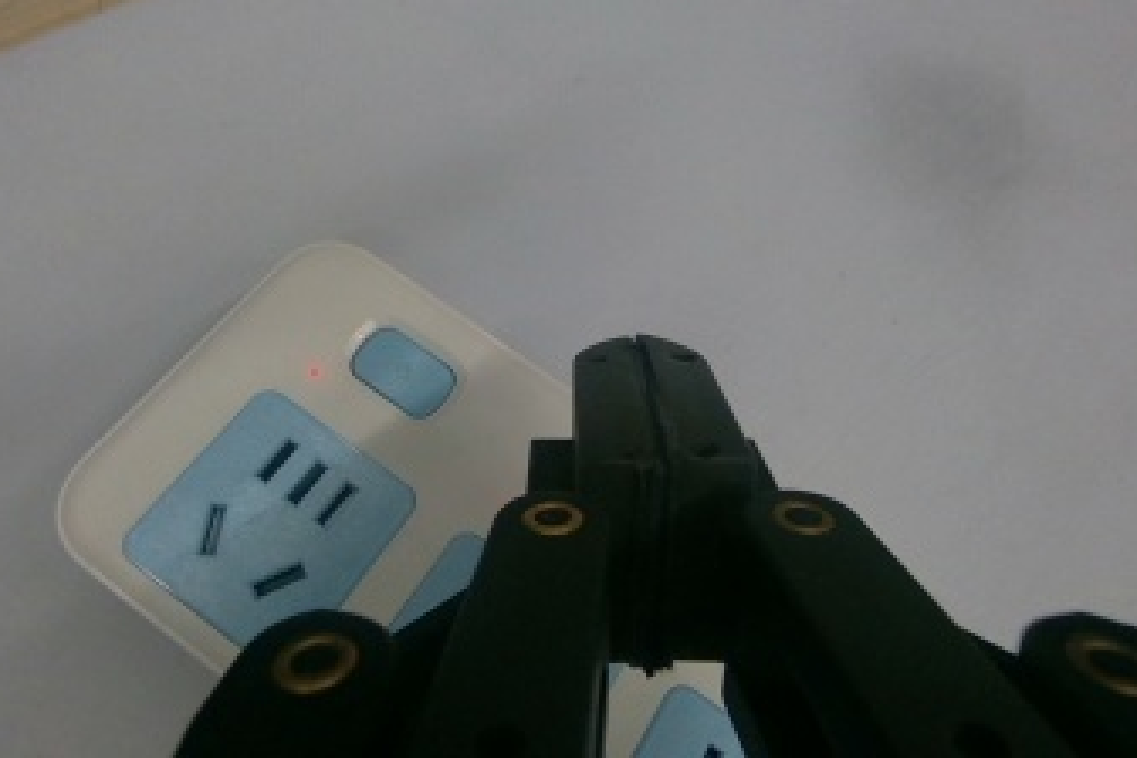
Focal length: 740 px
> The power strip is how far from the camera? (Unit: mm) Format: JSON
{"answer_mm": 120}
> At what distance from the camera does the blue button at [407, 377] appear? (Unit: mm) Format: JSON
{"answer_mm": 130}
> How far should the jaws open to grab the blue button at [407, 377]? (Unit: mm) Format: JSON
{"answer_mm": 10}
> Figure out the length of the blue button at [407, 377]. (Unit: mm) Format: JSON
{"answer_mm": 18}
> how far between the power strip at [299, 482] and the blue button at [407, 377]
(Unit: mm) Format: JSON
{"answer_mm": 25}
